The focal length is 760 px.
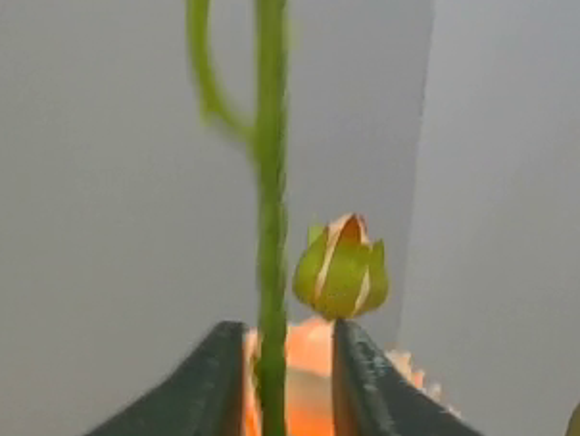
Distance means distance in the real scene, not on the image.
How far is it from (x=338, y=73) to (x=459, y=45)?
91 millimetres

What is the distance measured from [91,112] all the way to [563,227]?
0.976 ft

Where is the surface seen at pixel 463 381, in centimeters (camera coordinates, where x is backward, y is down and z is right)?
(-53.0, 11.6, 12.3)

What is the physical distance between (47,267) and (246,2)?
0.699 feet

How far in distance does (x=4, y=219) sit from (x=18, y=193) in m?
0.02

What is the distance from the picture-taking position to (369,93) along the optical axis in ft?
1.83

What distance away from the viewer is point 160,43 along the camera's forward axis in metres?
0.48

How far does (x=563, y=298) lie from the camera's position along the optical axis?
45.7 cm

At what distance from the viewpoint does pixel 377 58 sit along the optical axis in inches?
21.90

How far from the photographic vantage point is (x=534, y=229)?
0.48m

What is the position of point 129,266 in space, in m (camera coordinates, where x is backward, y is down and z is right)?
(-0.492, 0.031, -0.105)

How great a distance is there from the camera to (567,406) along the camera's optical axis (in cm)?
44.9

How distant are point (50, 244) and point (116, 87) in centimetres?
10.5

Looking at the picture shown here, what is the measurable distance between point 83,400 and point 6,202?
0.457 feet

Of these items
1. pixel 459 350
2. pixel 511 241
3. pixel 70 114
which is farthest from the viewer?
pixel 459 350

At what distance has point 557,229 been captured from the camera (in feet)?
1.52

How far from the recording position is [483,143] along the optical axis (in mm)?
527

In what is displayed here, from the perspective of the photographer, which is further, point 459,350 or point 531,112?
point 459,350

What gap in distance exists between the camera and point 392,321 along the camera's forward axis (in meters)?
0.59

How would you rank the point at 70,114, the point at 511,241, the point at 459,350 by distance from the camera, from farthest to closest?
1. the point at 459,350
2. the point at 511,241
3. the point at 70,114

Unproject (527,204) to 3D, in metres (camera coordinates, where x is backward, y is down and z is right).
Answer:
(-0.487, -0.009, 0.153)

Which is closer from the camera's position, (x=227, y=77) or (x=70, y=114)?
(x=70, y=114)
